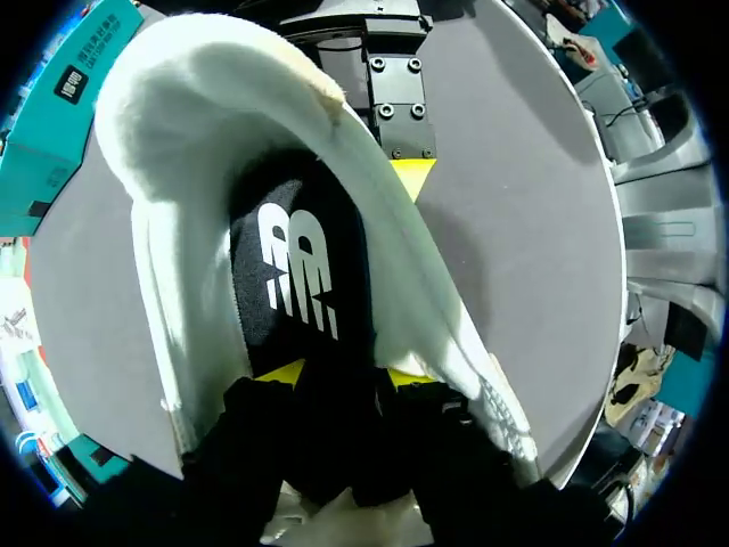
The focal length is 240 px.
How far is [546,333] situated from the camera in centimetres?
14.7

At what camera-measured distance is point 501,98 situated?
13.7 centimetres

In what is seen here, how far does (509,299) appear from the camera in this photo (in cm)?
14.3

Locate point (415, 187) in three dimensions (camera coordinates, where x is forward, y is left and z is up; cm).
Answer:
(8.3, -2.2, 3.1)

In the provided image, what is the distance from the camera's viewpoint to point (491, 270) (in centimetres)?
14.2

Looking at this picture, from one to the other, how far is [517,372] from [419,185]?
0.167 m

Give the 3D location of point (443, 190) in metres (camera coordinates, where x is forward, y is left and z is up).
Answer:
(0.138, -0.056, 0.050)

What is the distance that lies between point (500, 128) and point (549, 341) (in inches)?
7.03

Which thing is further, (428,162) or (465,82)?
(465,82)

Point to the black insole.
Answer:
(299, 274)

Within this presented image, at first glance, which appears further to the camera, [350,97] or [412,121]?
[350,97]

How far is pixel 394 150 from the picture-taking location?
74mm

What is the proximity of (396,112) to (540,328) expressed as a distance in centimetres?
18.4

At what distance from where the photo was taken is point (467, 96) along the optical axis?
13.6cm

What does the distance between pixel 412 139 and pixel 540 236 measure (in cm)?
14.1

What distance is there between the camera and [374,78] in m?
0.067

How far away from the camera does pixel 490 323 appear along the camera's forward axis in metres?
0.143

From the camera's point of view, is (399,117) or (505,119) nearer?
(399,117)
